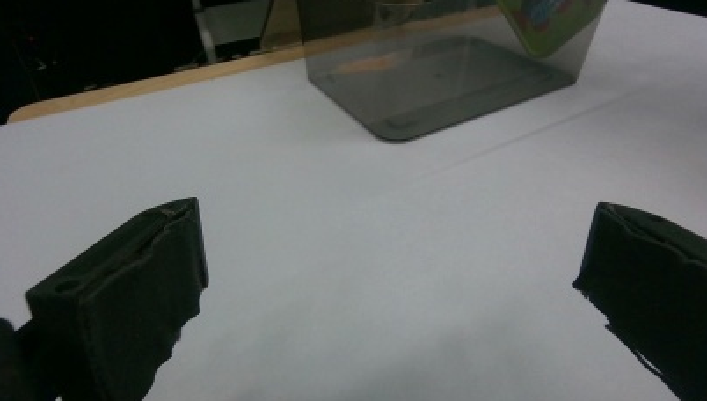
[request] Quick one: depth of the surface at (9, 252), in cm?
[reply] 22.4
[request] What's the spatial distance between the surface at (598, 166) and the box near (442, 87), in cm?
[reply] 12.3
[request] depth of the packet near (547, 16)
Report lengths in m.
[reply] 0.291
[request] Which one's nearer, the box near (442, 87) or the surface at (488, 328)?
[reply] surface at (488, 328)
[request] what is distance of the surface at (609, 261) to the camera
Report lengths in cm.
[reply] 7.8
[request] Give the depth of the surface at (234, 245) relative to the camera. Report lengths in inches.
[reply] 8.7
